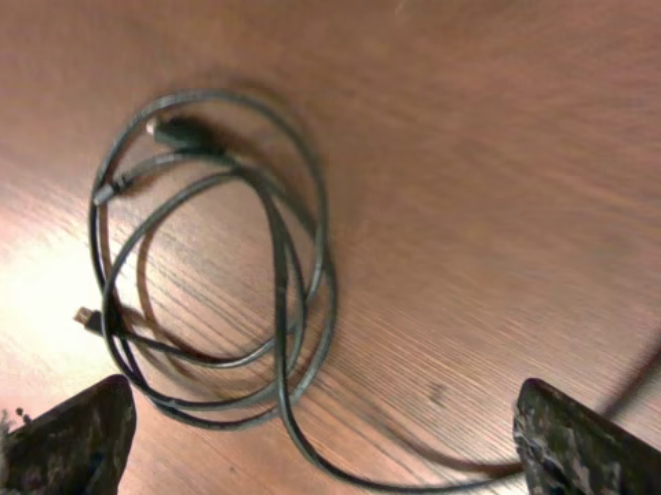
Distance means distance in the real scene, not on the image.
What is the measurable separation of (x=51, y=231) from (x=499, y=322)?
325 millimetres

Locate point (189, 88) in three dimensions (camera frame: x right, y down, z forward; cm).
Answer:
(-8.9, -10.0, 27.9)

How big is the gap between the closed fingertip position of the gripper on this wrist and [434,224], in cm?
15.6

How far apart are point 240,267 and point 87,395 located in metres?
0.200

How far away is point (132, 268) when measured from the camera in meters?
0.313

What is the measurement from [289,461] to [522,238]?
0.196 meters

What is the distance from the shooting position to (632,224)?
0.201 m

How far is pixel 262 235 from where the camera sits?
272mm

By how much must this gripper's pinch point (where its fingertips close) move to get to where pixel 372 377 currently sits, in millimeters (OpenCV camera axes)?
(25, 40, 161)

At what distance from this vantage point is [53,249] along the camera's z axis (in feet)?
1.120

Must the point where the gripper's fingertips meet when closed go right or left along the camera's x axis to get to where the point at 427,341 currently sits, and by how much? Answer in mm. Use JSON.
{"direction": "right", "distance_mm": 54}

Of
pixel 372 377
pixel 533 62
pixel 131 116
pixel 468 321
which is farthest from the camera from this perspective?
pixel 131 116

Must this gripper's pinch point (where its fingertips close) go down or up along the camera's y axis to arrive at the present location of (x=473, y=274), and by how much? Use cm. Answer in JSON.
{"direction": "up", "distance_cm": 2.1}

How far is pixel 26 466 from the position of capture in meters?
0.062

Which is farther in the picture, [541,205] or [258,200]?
[258,200]

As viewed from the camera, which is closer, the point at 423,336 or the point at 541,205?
the point at 541,205

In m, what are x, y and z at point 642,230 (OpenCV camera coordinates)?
(0.140, -0.008, 0.200)

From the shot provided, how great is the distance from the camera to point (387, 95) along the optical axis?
9.23 inches

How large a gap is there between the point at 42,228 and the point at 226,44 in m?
0.210

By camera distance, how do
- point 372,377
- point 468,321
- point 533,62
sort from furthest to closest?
point 372,377
point 468,321
point 533,62

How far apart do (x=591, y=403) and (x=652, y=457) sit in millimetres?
178

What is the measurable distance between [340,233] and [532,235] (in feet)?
0.324

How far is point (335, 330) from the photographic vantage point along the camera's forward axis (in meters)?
0.261

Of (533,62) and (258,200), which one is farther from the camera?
(258,200)

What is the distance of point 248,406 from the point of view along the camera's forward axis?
29.0 cm

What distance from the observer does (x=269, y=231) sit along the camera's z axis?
0.270m

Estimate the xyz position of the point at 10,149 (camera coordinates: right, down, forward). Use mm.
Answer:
(-253, -78, 347)
